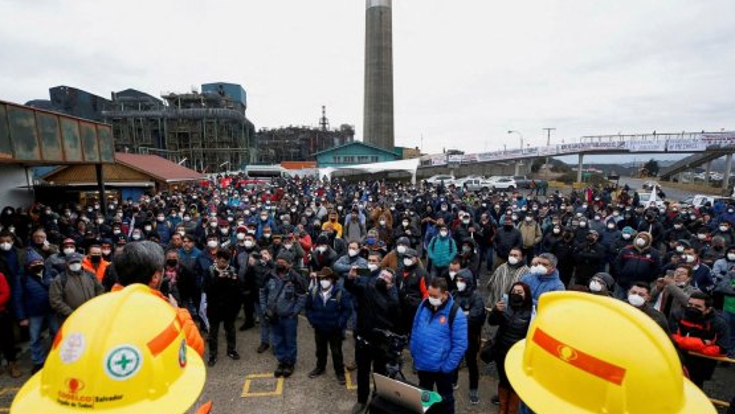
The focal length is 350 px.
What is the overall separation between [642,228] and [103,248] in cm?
1339

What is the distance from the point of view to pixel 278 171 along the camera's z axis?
114 ft

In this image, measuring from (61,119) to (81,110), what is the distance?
153 feet

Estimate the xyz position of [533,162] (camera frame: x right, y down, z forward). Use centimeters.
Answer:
(2225, -604, 4730)

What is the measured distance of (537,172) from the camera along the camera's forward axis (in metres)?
46.4

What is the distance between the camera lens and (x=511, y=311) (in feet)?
13.0

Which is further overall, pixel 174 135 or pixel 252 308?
pixel 174 135

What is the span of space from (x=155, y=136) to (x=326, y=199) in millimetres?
40619

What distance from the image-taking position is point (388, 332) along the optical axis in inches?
157

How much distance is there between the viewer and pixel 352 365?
541 cm

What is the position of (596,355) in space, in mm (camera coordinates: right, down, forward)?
(891, 579, 1360)

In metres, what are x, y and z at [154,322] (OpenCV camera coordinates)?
(-0.88, 0.47, 1.40)

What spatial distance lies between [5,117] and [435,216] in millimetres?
12237

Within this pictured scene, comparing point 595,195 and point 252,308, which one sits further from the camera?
point 595,195

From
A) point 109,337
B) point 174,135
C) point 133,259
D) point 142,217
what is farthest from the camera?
point 174,135

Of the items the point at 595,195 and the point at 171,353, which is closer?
the point at 171,353

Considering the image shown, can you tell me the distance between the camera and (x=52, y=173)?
718 inches

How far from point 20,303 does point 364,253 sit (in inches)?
215

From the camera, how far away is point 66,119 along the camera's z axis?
10.4m

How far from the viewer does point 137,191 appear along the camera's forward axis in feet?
62.1

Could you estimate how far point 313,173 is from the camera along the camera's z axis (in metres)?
40.1

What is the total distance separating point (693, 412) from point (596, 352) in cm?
47

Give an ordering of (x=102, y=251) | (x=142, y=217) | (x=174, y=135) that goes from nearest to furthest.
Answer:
(x=102, y=251), (x=142, y=217), (x=174, y=135)
